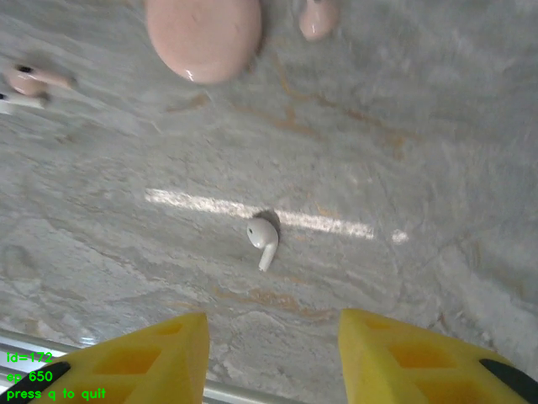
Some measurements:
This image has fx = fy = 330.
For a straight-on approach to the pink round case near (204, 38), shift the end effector 2.7 centimetres to the left and 7.6 centimetres up.
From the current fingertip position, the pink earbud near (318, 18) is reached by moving 1.8 centimetres to the right, 8.3 centimetres up and 8.0 centimetres forward.
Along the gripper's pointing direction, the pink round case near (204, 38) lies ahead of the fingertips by 8.0 centimetres.
